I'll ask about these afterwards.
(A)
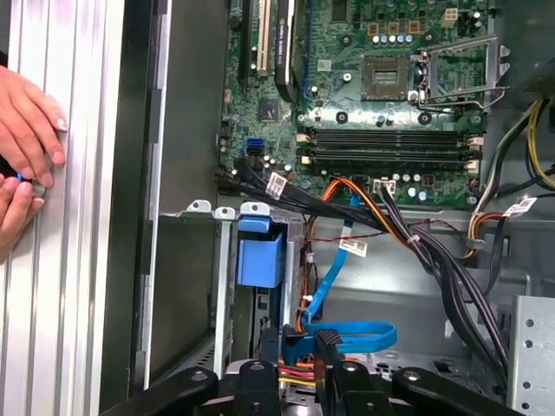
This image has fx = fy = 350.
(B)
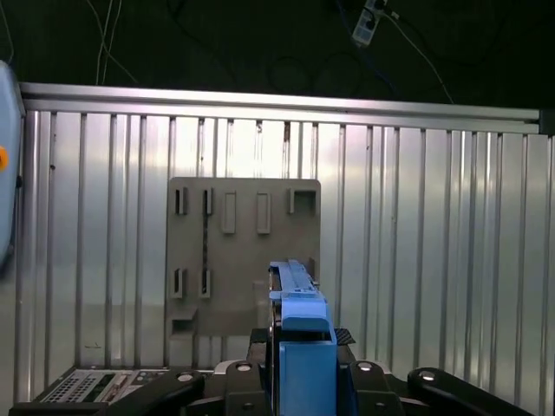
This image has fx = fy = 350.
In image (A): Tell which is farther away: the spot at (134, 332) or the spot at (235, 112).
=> the spot at (235, 112)
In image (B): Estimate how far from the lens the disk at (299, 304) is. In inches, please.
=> 5.2 in
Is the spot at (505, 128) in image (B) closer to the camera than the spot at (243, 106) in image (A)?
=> nope
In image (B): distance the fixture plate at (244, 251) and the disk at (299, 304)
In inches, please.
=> 13.6 in
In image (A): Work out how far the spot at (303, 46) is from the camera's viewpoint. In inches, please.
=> 12.0 in
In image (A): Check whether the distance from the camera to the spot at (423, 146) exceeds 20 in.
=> nope
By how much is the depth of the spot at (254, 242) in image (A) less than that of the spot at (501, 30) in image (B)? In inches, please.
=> 46.8 in
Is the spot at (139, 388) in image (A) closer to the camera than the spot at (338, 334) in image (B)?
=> nope
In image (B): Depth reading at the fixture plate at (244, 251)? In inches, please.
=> 18.6 in
